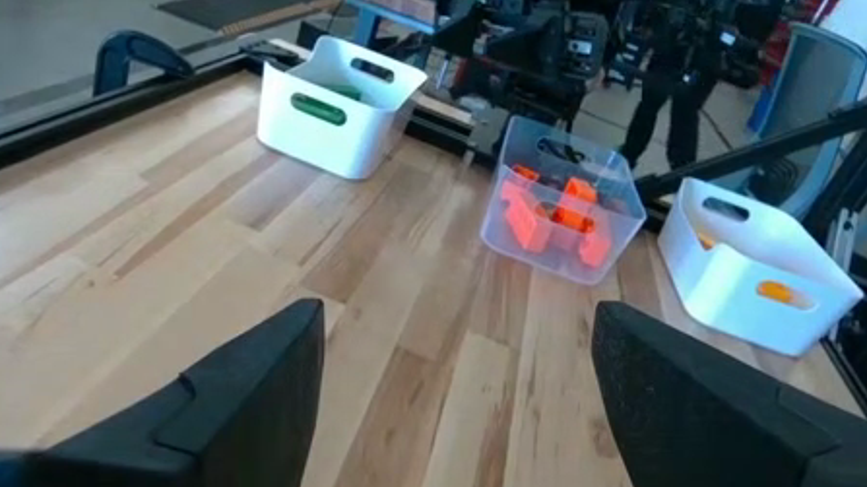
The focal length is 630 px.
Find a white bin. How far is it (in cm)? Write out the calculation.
Position in the image: (765, 288)
Edge pixels: (660, 233), (846, 311)
Span in pixels = sqrt((846 - 660)^2 + (311 - 233)^2) = 202 px
Actual span ≈ 19.2 cm
Depth = focal length * actual span / span in pixels = 630 * 19.2 / 202 = 59.9 cm
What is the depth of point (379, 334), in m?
0.43
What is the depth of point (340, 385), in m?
0.38
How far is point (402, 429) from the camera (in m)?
0.37
